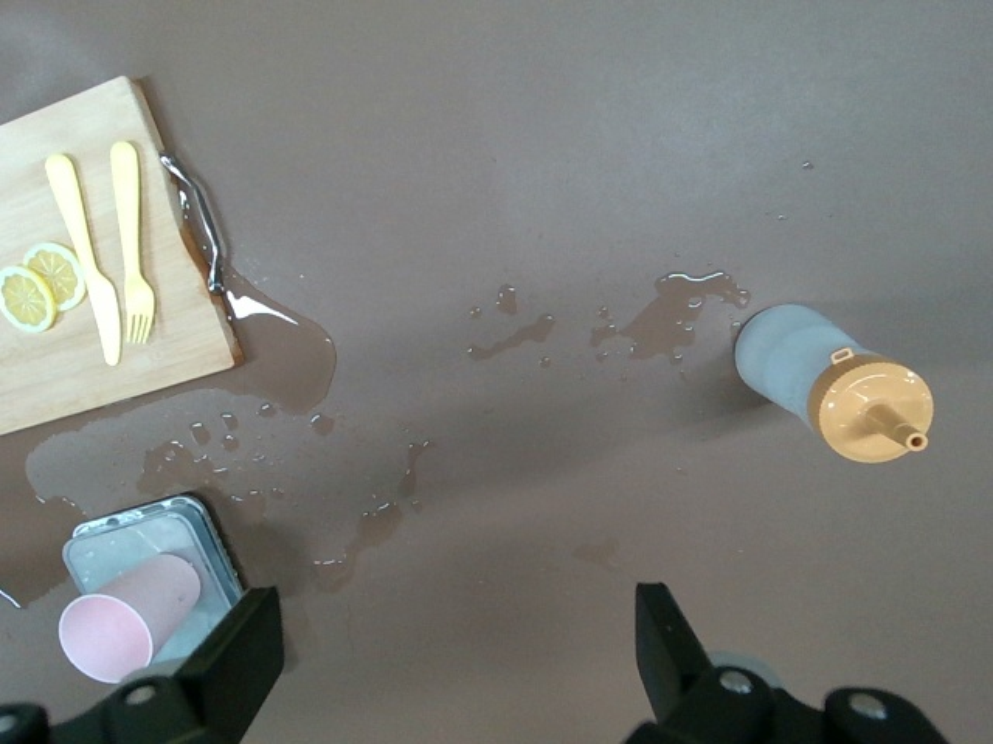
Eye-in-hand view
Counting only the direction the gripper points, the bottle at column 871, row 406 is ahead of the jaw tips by 13 cm.
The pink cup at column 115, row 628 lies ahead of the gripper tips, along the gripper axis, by 28 cm.
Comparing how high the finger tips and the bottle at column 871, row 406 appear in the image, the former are lower.
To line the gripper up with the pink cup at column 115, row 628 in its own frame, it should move 28 cm to the left and 17 cm down.
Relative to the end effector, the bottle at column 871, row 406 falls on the right.
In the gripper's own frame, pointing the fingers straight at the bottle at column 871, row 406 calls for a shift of 20 cm to the right and 3 cm up.
